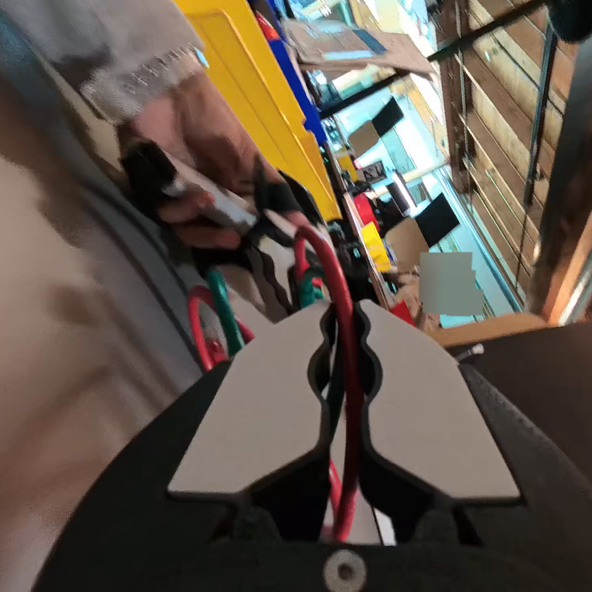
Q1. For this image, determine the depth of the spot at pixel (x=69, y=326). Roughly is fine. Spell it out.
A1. Nineteen centimetres.

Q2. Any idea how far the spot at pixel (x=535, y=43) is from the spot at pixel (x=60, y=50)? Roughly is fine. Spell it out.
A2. Five hundred seventy centimetres.

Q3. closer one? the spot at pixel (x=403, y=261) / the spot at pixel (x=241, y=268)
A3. The spot at pixel (x=241, y=268).

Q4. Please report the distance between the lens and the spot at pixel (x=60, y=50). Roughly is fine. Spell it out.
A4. Twenty-one centimetres.

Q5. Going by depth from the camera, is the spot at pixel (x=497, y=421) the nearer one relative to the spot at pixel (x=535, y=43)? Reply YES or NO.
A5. YES.

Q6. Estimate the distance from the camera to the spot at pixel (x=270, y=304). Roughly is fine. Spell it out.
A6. Twenty-eight centimetres.

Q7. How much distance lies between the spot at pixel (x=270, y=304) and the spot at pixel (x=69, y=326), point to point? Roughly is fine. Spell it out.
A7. Thirteen centimetres.

